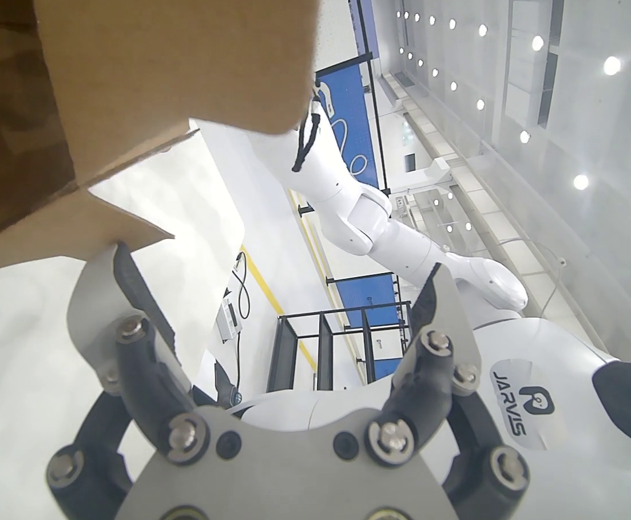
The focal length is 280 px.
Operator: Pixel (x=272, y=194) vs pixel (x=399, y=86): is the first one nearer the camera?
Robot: Yes
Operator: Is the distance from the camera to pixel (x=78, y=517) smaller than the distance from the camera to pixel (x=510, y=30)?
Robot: Yes
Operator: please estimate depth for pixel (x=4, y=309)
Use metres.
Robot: 0.20 m
